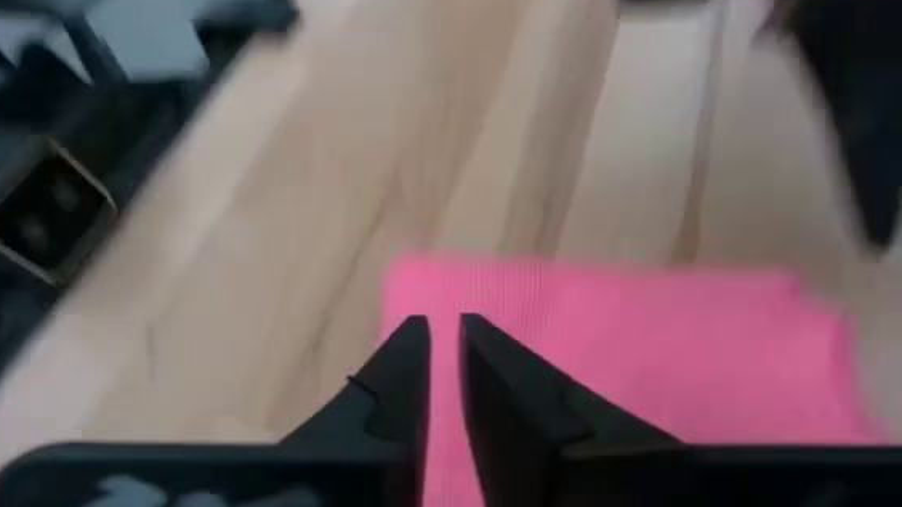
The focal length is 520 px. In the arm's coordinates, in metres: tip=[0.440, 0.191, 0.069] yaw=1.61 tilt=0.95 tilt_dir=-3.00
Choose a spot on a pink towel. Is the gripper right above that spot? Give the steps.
Pink towel: at (707, 347)
Spot straight below the gripper: (457, 423)
Error right in the picture ≈ 0.084 m
Error up in the picture ≈ 0.021 m
Picture right, in the arm's axes = (cos(yaw), sin(yaw)) = (cos(1.61), sin(1.61)) = (-0.039, 0.999)
Picture up, in the arm's axes = (-sin(yaw), cos(yaw)) = (-0.999, -0.039)
Move = error right · picture right + error up · picture up = 0.084 · (-0.039, 0.999) + 0.021 · (-0.999, -0.039) = (-0.024, 0.083) m
Goal = tip + move = (0.440, 0.191) + (-0.024, 0.083) = (0.416, 0.274) m
Length of the move = √((-0.024)² + 0.083²) = 0.086 m
Lined up (within 0.02 m)? 0.086 ≥ 0.02, so no
